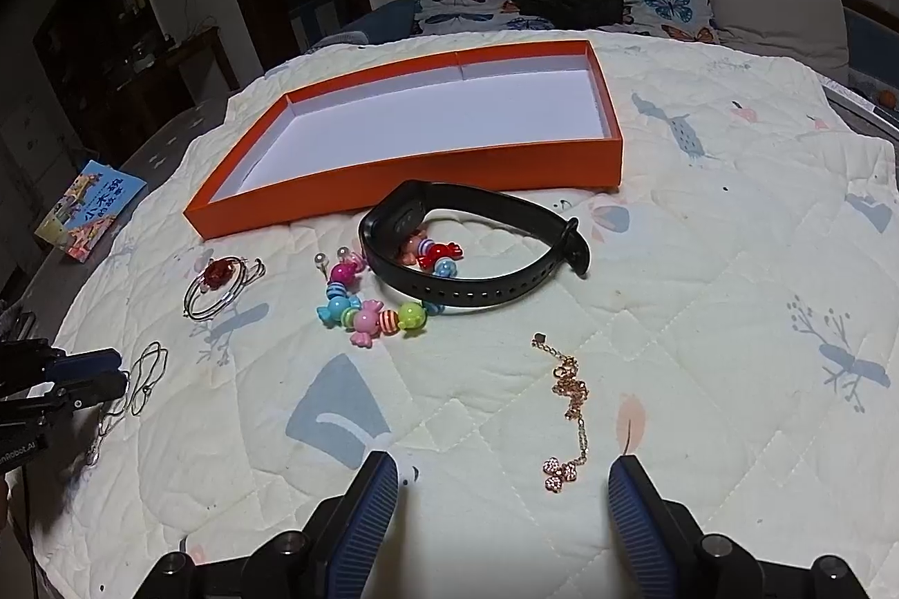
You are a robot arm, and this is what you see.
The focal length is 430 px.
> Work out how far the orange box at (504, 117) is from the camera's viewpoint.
10.7 in
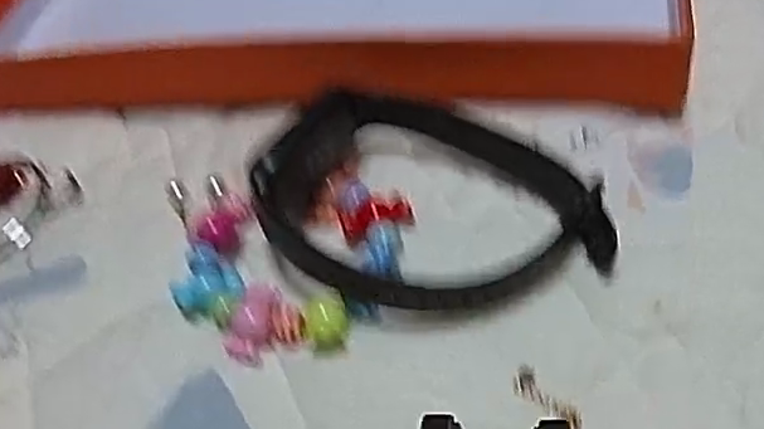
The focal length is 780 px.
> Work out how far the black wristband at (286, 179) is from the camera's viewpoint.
8.0 in
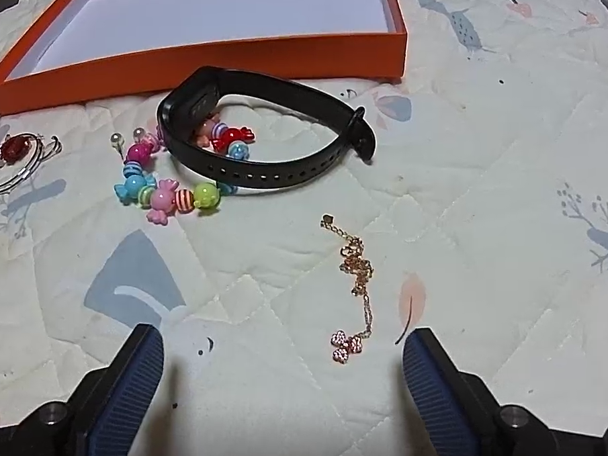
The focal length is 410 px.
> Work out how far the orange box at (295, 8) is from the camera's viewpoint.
10.9 in
